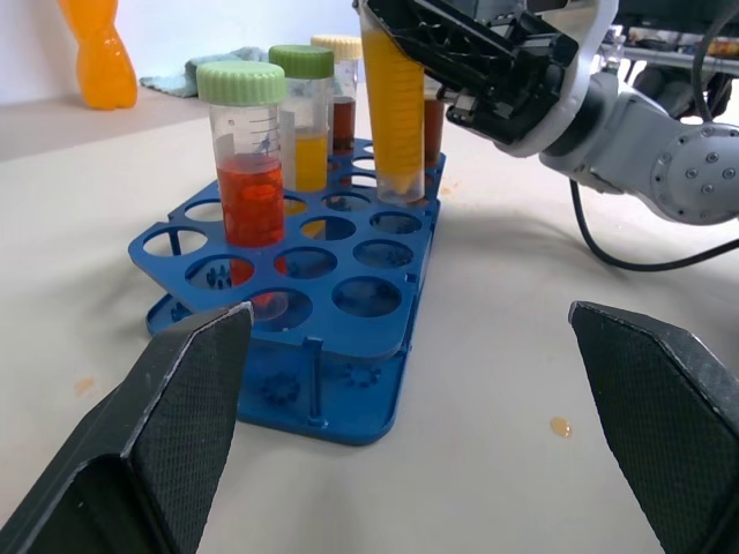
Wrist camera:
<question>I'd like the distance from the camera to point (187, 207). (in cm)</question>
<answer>Roughly 24.0 cm from the viewpoint.</answer>
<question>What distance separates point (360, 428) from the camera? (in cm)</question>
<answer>17.8 cm, roughly.</answer>
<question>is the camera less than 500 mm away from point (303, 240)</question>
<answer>yep</answer>
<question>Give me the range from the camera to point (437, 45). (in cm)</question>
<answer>Around 20.9 cm.</answer>
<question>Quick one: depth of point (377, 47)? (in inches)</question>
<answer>About 8.4 in from the camera.</answer>
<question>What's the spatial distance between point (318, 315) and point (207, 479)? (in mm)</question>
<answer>I get 99 mm.</answer>
